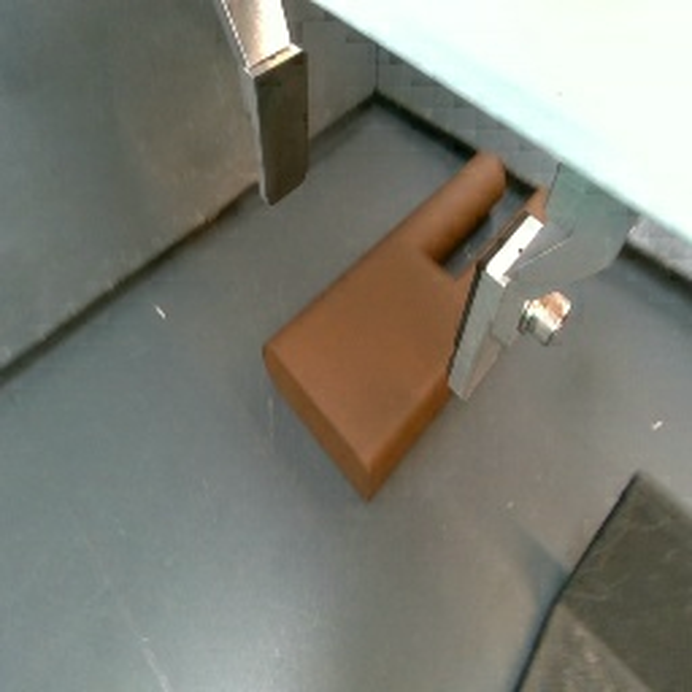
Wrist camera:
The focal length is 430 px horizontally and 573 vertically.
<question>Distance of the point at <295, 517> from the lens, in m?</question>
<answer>0.160 meters</answer>
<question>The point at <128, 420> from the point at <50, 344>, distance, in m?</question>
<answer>0.052 meters</answer>
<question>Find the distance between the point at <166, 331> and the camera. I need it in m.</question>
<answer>0.201 meters</answer>
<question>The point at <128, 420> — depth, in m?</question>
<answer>0.178 meters</answer>
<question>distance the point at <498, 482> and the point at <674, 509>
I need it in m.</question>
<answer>0.056 meters</answer>
